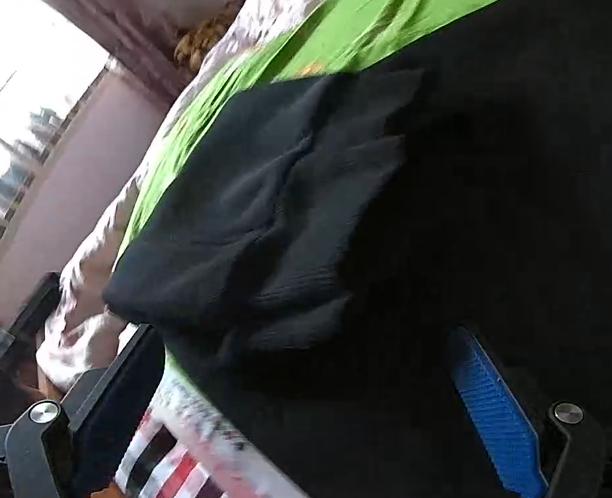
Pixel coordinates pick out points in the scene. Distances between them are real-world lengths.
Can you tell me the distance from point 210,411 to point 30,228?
2.105 m

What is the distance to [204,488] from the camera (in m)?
0.472

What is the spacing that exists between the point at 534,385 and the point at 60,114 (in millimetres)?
2535

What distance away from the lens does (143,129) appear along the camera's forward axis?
6.944ft

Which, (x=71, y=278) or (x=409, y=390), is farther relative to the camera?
(x=71, y=278)

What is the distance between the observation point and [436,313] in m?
0.155

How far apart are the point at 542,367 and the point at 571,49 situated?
5.99 inches

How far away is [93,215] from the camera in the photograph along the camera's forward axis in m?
1.972

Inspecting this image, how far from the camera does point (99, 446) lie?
2.81 inches

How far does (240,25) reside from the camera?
1.443 m

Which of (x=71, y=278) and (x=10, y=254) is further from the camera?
(x=10, y=254)

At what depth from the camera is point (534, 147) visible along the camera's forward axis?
0.155 metres

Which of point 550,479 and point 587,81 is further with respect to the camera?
point 587,81

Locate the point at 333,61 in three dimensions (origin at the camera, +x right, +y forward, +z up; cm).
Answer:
(2.7, 36.9, 18.2)

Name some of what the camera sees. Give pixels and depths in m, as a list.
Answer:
- checked sheet (173,480): 0.519 m

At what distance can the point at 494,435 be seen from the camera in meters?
0.079

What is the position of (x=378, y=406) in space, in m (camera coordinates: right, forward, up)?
(0.028, 0.151, -0.062)

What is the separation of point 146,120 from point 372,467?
233.4cm
